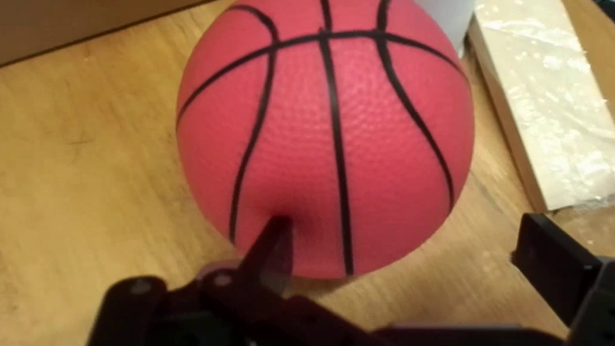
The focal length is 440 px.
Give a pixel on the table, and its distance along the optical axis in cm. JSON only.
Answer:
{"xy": [59, 181], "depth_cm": 23.0}

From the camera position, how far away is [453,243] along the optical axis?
0.727 feet

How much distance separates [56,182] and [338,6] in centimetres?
17.5

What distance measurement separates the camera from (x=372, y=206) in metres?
0.143

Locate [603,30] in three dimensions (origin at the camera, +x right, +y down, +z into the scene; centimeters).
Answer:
(18.5, -9.0, 26.6)

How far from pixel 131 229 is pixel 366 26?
0.156 meters

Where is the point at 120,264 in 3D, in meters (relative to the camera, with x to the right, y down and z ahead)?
(-0.091, 0.045, 0.217)

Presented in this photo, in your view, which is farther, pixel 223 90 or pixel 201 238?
pixel 201 238

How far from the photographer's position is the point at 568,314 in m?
0.129

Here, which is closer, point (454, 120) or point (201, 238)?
point (454, 120)

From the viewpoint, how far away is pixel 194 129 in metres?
0.150

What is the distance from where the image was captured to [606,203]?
22.6 centimetres

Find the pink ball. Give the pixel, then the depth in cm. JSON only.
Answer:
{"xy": [320, 128], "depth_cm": 13.4}

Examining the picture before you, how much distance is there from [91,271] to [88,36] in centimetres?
13.4

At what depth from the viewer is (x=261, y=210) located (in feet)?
0.486

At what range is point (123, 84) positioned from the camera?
0.248m

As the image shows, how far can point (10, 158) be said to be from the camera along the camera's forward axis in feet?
0.767

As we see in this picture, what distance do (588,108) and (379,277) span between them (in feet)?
0.470

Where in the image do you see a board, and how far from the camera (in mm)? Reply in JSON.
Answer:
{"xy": [545, 93], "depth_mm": 228}

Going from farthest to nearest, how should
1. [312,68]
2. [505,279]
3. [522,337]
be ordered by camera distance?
[505,279] > [312,68] > [522,337]
